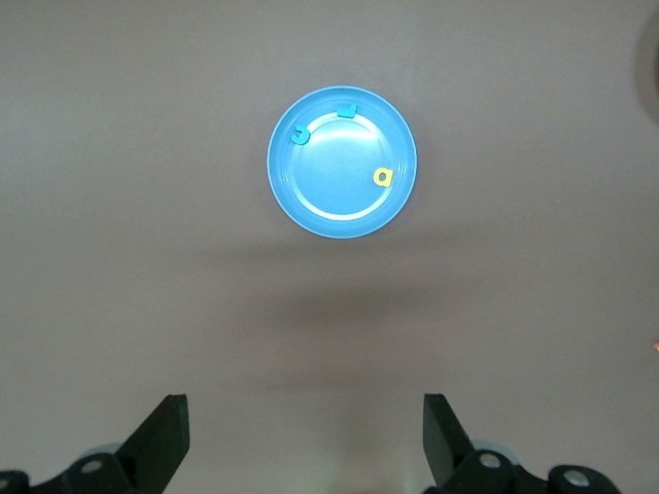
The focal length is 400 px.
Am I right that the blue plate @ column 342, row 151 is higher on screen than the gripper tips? Yes
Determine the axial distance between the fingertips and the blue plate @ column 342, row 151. 395 millimeters
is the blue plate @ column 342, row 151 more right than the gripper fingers Yes
